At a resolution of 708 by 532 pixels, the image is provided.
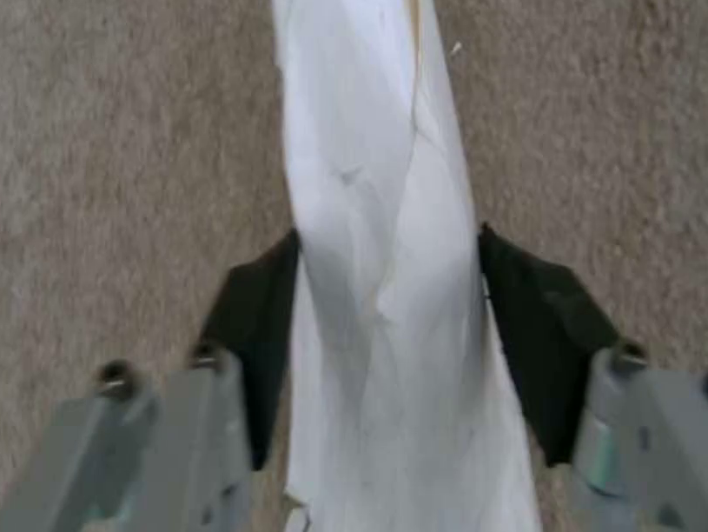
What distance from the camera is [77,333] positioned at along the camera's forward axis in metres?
0.198

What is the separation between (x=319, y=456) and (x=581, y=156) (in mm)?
116

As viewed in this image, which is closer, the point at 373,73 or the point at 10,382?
the point at 373,73

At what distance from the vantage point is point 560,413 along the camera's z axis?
3.27 inches

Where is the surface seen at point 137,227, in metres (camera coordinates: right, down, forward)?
(-0.097, -0.013, 0.190)

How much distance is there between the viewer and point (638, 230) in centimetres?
13.9

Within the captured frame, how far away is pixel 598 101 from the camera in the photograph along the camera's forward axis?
0.468 feet

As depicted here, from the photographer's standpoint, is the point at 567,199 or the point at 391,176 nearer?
the point at 391,176

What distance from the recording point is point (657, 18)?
139mm

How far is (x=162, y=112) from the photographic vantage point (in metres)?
0.188

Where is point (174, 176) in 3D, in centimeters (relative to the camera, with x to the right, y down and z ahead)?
(-7.9, -2.9, 18.6)

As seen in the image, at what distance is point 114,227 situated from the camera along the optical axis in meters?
0.194

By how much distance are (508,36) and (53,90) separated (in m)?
0.207

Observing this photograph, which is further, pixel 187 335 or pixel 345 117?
pixel 187 335

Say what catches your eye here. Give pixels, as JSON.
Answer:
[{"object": "paper", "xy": [373, 214]}]

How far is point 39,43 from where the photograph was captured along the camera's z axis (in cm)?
20.7

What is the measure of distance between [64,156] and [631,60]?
9.42 inches

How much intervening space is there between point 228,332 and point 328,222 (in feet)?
0.138
